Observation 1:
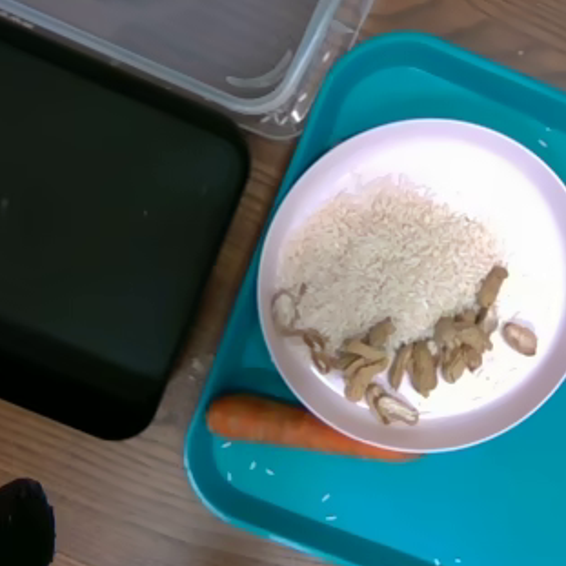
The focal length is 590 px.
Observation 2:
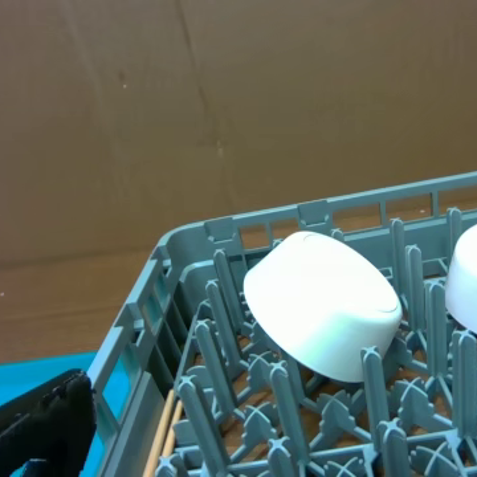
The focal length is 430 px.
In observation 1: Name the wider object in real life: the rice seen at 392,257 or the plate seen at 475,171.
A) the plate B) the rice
A
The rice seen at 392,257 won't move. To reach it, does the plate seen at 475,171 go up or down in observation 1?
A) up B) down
B
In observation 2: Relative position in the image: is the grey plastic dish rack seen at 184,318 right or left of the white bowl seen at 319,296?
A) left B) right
A
